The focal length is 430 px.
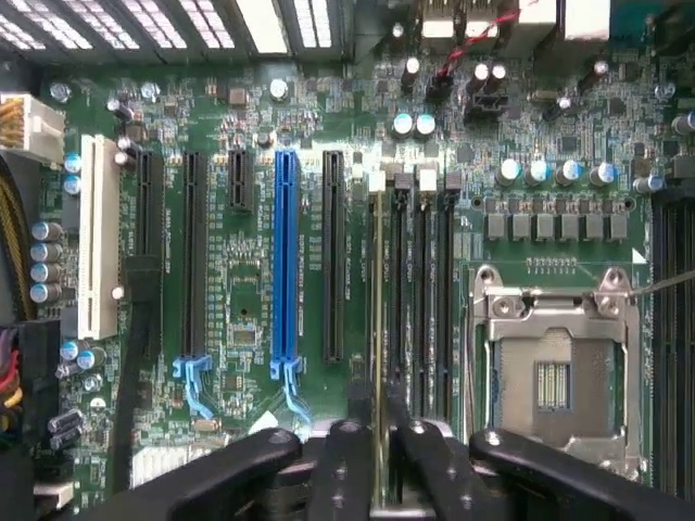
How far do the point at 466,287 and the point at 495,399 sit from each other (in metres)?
0.05

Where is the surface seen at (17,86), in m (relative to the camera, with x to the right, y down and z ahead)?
(-0.148, -0.081, 0.190)

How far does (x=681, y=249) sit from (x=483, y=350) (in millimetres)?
97

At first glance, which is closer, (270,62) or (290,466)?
(290,466)

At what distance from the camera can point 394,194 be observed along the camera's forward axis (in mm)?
177

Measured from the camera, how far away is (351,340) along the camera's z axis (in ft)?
0.62

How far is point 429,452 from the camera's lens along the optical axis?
9.6 centimetres

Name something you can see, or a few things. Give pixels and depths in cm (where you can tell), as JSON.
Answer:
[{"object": "processor socket", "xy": [556, 380], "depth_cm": 18.6}, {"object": "ram", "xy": [378, 326]}]

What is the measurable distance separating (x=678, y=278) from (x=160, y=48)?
0.752ft

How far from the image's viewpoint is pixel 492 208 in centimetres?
18.9

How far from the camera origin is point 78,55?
0.19 metres

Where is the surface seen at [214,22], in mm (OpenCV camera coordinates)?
(-51, -94, 164)

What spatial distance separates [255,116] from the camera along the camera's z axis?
194 millimetres

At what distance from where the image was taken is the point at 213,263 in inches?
7.62

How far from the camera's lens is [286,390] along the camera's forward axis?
0.18 metres

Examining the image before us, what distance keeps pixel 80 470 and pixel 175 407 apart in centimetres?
5.3

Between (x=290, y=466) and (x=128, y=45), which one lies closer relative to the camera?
(x=290, y=466)
